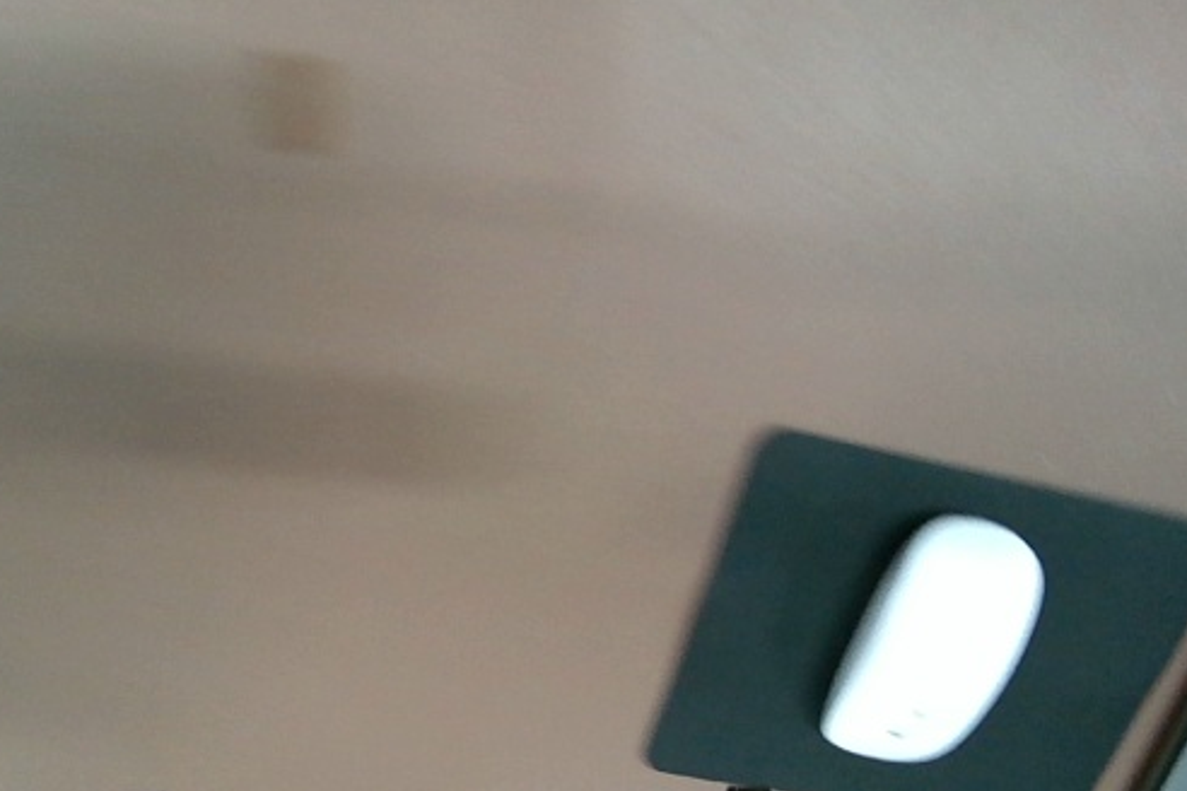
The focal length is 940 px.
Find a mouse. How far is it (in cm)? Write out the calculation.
Location: (942, 637)
Edges: (881, 758), (997, 525)
Size in pixels = sqrt((997 - 881)^2 + (758 - 525)^2) = 260 px
Actual size: about 10.5 cm
Depth = focal length * actual size / size in pixels = 940 * 10.5 / 260 = 38.0 cm
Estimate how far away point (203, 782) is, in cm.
39.1
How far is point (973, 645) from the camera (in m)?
0.348
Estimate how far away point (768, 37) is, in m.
0.293
